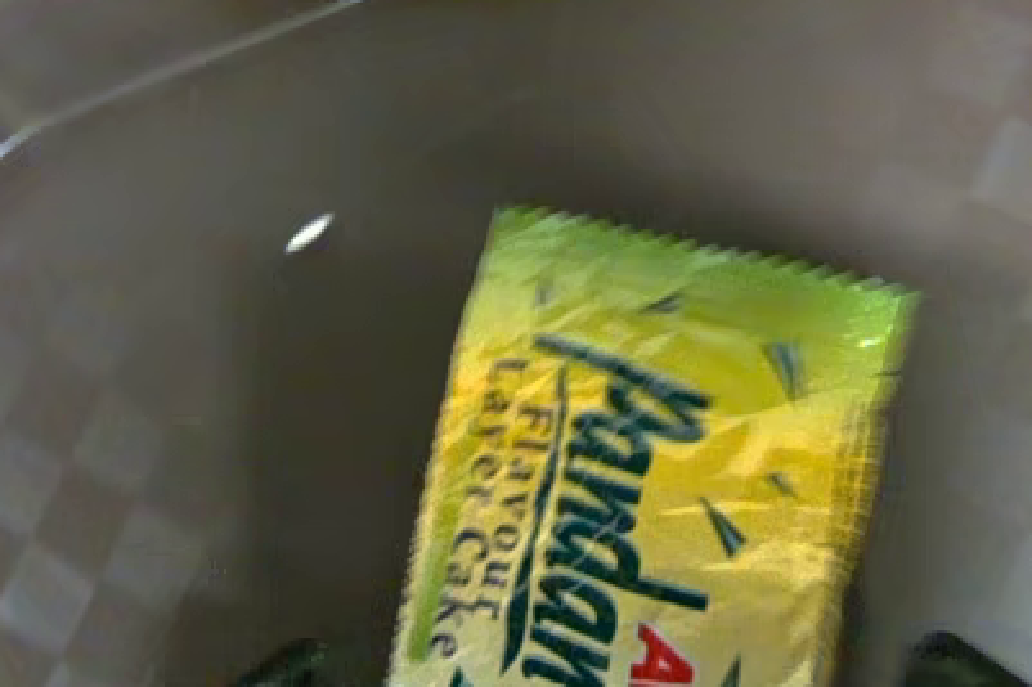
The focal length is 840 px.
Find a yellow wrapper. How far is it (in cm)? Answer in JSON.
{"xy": [672, 384], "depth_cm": 9.8}
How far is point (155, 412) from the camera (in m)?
0.122
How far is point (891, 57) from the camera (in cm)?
11.7
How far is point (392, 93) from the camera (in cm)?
12.3
